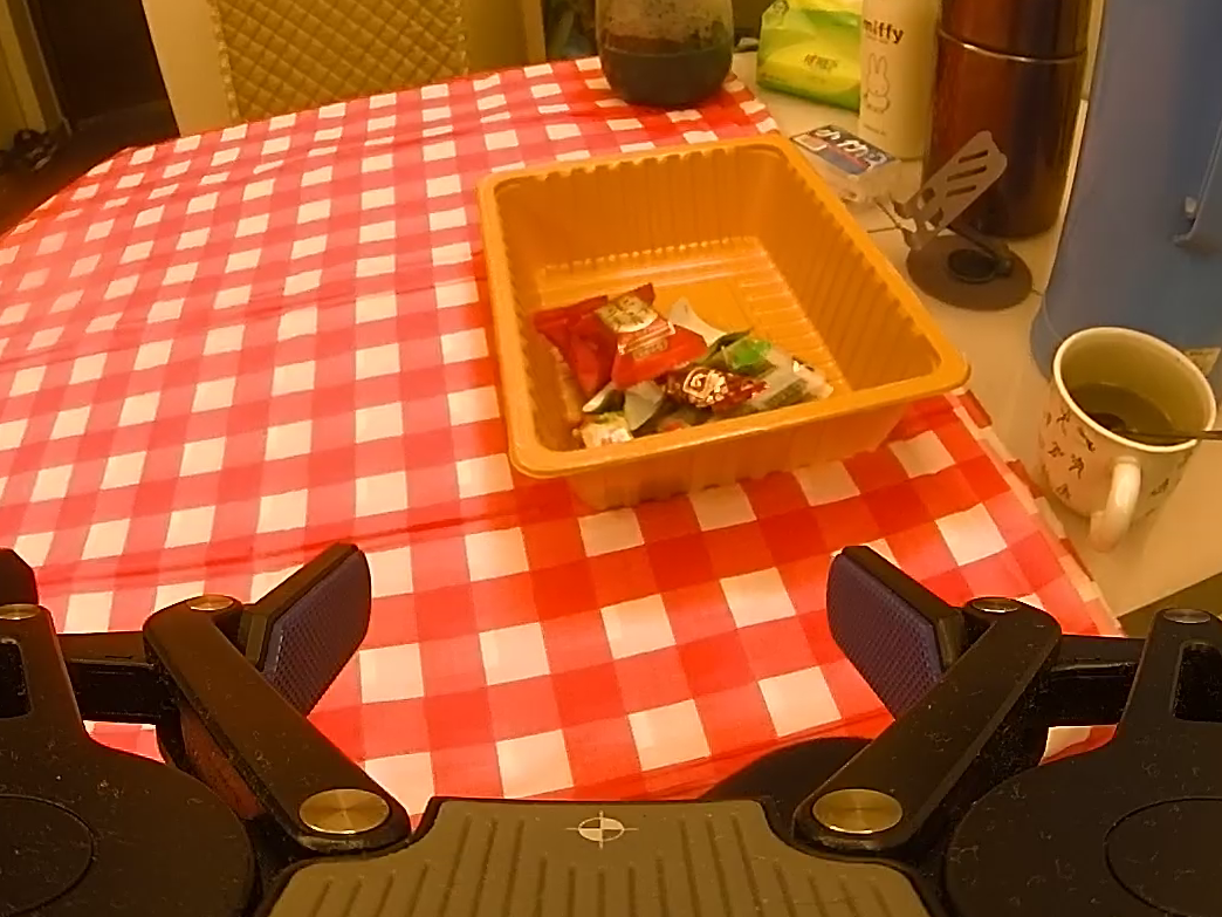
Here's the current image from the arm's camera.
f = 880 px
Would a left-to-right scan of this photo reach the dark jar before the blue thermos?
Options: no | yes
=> yes
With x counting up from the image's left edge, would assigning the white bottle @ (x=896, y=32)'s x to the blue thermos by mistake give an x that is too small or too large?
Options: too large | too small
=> too small
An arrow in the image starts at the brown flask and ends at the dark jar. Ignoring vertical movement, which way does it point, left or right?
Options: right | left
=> left
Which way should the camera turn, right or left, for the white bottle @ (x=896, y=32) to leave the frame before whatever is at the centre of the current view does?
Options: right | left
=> left
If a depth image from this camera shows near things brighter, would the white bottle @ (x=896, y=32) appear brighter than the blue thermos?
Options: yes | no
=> no
